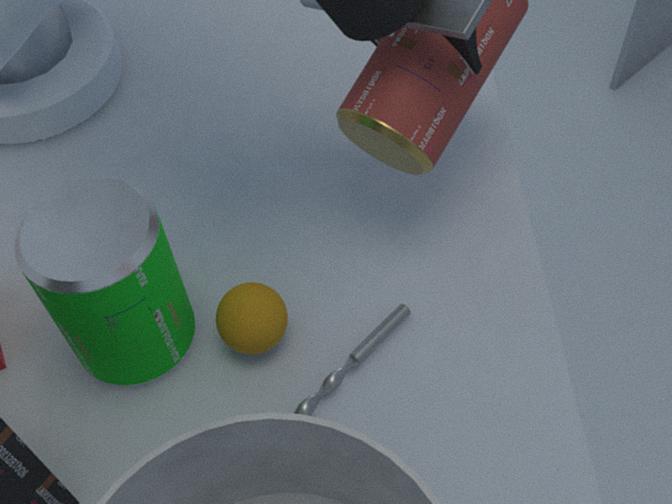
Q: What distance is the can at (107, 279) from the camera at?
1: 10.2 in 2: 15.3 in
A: 2: 15.3 in
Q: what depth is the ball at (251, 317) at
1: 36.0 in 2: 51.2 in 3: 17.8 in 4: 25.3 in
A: 3: 17.8 in
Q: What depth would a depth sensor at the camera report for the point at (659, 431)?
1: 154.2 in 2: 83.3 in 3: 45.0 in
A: 3: 45.0 in
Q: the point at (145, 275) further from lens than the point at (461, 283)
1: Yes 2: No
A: 2: No
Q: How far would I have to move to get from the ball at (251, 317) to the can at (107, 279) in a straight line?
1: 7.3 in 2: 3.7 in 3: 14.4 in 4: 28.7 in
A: 2: 3.7 in
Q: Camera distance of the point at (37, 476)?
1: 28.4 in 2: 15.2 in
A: 2: 15.2 in
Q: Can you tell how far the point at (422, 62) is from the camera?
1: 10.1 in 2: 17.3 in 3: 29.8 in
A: 2: 17.3 in
